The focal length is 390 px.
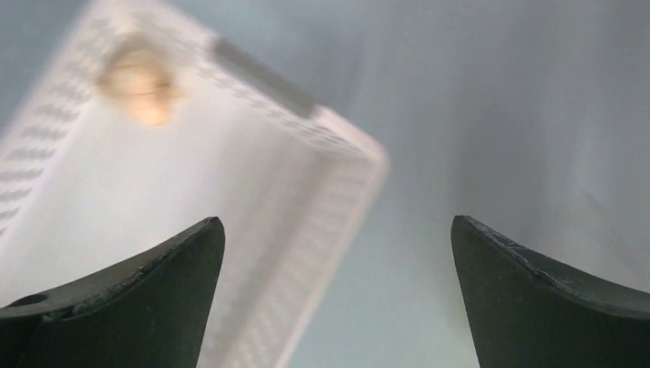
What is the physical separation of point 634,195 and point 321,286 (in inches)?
18.56

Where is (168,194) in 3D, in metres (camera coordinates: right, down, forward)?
(-0.125, 0.008, 0.318)

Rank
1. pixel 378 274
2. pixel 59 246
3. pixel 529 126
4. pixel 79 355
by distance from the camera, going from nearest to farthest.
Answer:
pixel 79 355 < pixel 59 246 < pixel 378 274 < pixel 529 126

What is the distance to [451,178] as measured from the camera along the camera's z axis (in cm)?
40.6

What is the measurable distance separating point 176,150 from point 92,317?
26.1cm

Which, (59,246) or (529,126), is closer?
(59,246)

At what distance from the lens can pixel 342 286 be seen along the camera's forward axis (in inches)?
14.78

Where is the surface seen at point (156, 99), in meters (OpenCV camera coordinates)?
(-0.119, -0.060, 0.281)

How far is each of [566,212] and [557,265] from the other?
439mm

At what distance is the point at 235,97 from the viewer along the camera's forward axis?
0.321 metres

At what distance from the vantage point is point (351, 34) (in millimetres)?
358

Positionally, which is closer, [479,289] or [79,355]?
[79,355]

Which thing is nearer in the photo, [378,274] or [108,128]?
[108,128]

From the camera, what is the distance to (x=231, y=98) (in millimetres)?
323

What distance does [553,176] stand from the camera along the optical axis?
453mm

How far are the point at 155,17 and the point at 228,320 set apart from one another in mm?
241

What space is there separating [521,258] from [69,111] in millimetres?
300

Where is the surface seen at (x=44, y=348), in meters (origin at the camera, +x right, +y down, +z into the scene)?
(-0.043, 0.025, 0.062)

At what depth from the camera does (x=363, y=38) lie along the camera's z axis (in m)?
0.362

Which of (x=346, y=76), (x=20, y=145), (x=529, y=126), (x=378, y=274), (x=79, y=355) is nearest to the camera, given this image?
(x=79, y=355)

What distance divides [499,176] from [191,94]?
32.5 centimetres

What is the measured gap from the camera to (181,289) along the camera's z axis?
112mm

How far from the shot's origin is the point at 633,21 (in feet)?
1.564
